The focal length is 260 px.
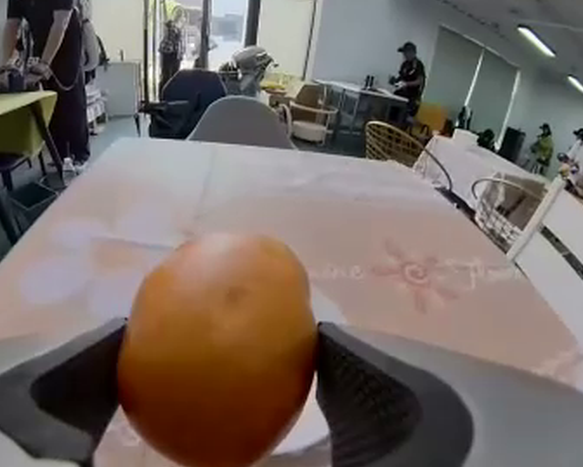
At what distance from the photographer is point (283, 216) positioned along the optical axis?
1.185ft

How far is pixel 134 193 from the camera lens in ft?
1.05

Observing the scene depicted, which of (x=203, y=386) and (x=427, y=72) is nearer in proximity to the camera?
(x=203, y=386)

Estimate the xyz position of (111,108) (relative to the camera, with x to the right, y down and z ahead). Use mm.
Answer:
(-2457, -1741, 2829)

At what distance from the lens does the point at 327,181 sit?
48.8 cm

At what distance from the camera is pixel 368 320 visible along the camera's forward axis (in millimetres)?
254

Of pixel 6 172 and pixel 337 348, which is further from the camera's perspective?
pixel 6 172

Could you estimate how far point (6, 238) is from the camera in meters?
0.95

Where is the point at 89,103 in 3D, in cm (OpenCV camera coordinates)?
(-225.1, -147.2, 217.1)

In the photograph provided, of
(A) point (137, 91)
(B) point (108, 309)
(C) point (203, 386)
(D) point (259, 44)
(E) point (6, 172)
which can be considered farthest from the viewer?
(D) point (259, 44)

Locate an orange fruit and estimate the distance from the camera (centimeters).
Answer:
[217, 351], 6.2 centimeters

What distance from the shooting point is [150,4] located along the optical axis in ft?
8.46

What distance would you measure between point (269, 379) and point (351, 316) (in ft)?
0.66

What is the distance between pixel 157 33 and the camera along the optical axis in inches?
115.02

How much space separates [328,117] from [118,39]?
10.913 ft

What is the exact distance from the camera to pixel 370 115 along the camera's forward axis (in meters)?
3.17

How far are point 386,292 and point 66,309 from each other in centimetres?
31.1

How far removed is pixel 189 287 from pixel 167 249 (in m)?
0.21
